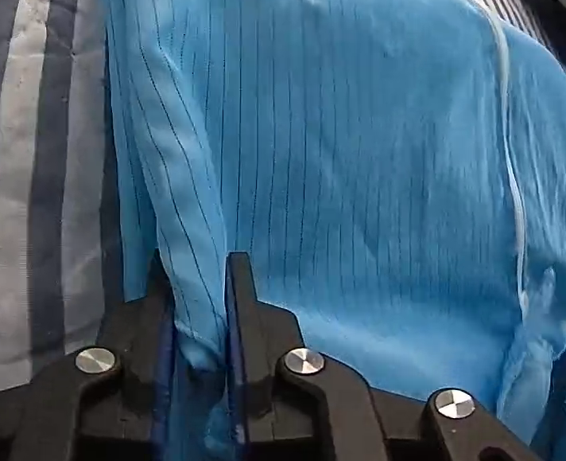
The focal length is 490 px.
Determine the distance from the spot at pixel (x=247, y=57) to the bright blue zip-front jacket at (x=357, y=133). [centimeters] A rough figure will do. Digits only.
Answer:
5
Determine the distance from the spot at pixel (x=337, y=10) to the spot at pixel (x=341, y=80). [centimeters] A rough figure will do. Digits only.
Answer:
3
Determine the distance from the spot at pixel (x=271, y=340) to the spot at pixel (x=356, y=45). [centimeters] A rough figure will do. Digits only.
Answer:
12
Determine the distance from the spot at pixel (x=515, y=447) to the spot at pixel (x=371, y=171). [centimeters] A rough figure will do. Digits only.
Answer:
12
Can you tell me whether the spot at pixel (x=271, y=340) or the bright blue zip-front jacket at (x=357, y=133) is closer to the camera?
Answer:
spot at pixel (x=271, y=340)
